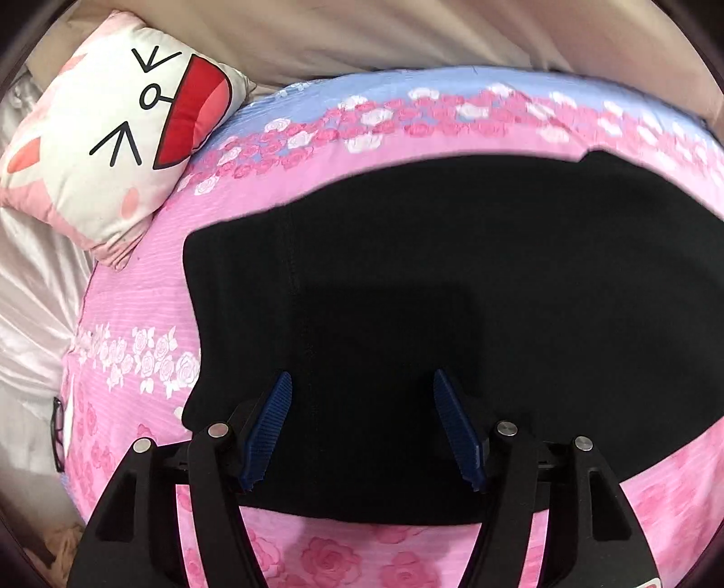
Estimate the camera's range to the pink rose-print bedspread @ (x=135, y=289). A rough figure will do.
Estimated at 9 inches.
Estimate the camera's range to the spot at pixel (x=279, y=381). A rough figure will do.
Estimated at 4 inches.
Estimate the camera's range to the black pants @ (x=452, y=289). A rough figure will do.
Estimated at 5 inches.
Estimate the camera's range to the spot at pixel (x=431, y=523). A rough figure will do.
Estimated at 4 inches.
